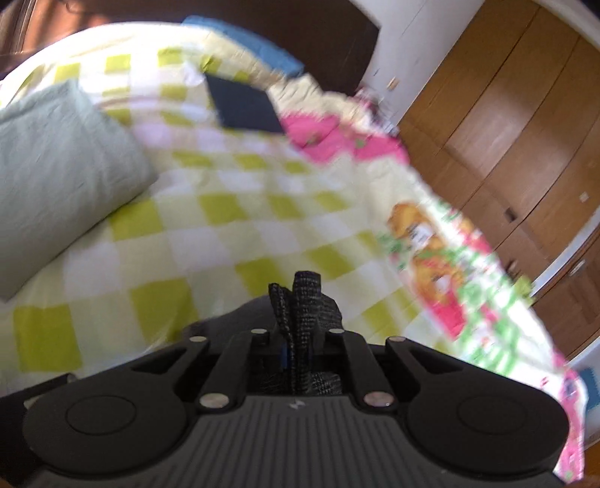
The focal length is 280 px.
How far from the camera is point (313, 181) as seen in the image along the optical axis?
1.705 ft

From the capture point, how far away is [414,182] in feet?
3.083

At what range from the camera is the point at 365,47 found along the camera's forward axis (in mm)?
1082

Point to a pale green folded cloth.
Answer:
(56, 161)

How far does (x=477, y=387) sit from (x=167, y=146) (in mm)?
424

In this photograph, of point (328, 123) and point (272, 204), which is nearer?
point (272, 204)

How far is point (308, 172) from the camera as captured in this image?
1.765ft

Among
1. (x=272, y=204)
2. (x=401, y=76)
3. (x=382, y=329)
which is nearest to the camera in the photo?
(x=382, y=329)

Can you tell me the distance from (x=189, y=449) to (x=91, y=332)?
0.601 ft

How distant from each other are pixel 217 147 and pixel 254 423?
1.474ft

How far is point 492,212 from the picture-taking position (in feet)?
5.505

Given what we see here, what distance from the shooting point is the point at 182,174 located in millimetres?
336

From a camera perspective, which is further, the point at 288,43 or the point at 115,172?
the point at 288,43

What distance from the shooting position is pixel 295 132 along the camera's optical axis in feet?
2.269

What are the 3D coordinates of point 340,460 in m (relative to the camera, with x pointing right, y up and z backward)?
(0.008, -0.037, -0.038)

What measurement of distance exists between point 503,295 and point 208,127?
93.1cm

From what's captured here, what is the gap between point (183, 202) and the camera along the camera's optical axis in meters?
0.303

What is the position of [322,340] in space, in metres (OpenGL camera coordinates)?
(0.010, -0.031, -0.095)
